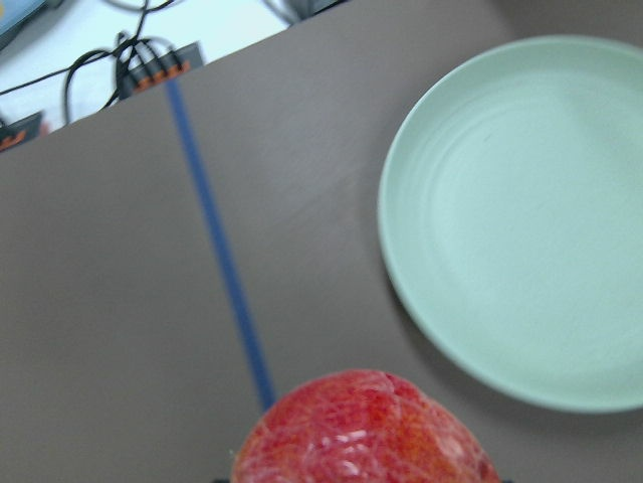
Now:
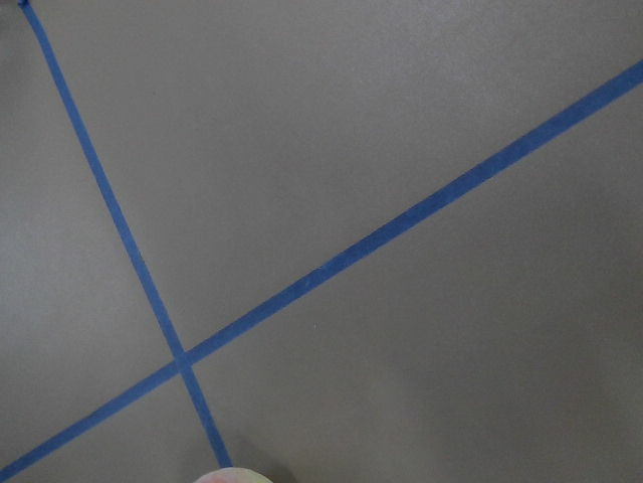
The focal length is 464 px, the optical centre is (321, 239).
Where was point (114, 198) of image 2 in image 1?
out of view
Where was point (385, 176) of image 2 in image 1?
out of view
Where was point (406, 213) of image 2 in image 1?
out of view
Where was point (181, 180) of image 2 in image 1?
out of view
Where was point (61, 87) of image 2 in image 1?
out of view
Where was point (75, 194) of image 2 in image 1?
out of view
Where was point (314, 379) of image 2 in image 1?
out of view
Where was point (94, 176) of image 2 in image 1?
out of view
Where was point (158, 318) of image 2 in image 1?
out of view
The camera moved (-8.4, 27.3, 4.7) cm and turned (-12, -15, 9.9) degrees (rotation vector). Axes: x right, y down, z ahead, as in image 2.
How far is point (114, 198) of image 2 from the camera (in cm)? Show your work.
Match in image 1: out of view, so can't triangulate
Estimated depth ≈ 35.6 cm
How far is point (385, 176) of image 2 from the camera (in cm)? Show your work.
Match in image 1: out of view, so can't triangulate
Estimated depth ≈ 27.5 cm
